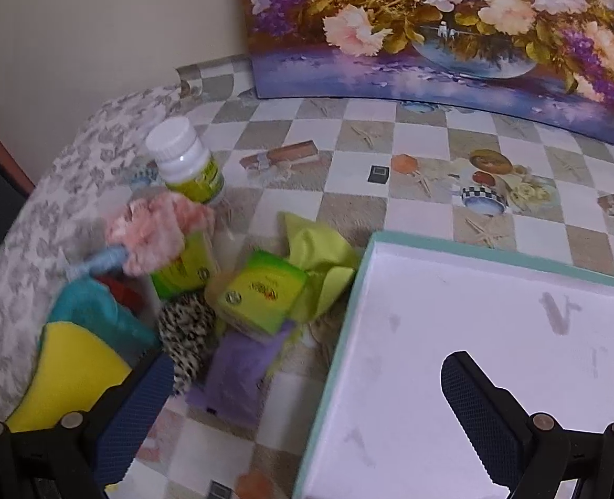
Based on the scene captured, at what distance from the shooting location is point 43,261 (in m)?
0.371

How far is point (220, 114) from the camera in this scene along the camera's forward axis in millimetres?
454

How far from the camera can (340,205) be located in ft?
1.045

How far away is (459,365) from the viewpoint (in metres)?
0.090

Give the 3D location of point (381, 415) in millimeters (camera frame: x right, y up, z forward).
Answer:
(55, -122, 210)

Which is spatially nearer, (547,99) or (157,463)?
(157,463)

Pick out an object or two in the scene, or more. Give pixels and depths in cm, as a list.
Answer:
- white-capped bottle (186, 163): 28.8 cm
- empty box (408, 377): 22.1 cm
- worktop (351, 181): 33.2 cm

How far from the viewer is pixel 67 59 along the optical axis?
1.773 ft

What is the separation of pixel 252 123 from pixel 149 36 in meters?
0.356

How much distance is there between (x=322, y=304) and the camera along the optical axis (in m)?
0.245

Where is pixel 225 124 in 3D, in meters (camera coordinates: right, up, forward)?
(-0.119, 0.184, 0.436)

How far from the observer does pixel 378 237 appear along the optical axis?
0.855ft

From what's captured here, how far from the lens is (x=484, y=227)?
276mm

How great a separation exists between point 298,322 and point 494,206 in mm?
224

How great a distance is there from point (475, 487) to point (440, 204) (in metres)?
0.256

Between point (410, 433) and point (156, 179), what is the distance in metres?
0.415

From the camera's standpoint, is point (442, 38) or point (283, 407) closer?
point (283, 407)

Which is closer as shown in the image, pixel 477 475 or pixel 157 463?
pixel 477 475
